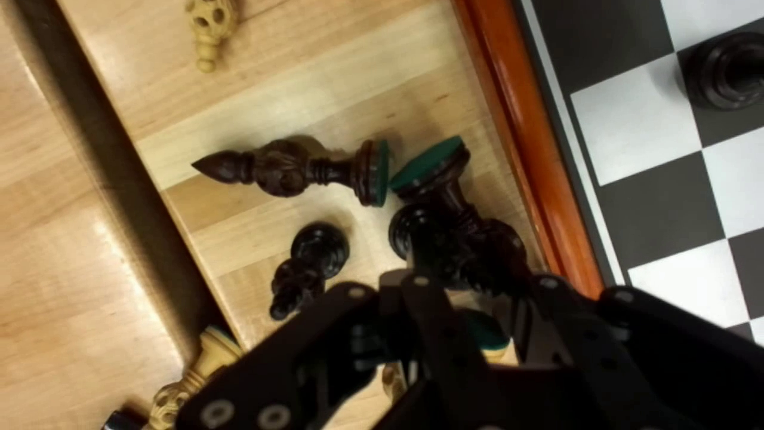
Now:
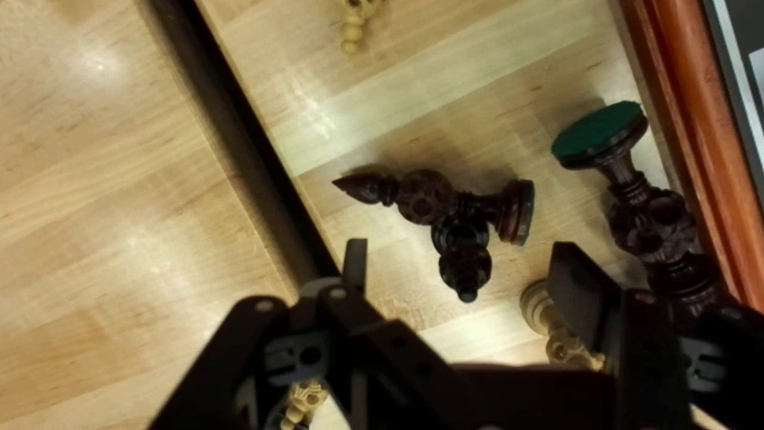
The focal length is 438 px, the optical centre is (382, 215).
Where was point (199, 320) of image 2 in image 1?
[68, 332]
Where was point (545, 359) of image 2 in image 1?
hidden
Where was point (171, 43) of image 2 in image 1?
[39, 51]
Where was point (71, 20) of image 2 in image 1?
out of view
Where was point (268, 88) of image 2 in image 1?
[134, 101]
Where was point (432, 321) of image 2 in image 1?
hidden
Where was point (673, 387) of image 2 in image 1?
on the gripper
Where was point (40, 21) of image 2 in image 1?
out of view
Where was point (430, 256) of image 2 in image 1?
hidden
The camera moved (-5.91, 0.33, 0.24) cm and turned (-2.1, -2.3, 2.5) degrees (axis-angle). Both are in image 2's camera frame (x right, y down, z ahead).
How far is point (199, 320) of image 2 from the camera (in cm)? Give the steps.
In image 1: (68, 332)
Lens distortion: small
With the camera's turn undone = (68, 332) rotated by (2.1, 2.3, -2.5) degrees = (101, 325)
Parallax in x = 101 - 199 = -98 px
Pixels from centre = 101 - 382 = -281 px
Depth = (focal length * move right - pixels from centre * move ahead) / parallax = (438 * (-5.91) - (-281) * 0.24) / (-98) = (-2588.58 - (-67.44)) / (-98) = -2521.14 / (-98) = 25.7 cm
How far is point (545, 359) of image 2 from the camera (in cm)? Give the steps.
In image 1: hidden, so can't triangulate
Estimated depth: about 23.4 cm
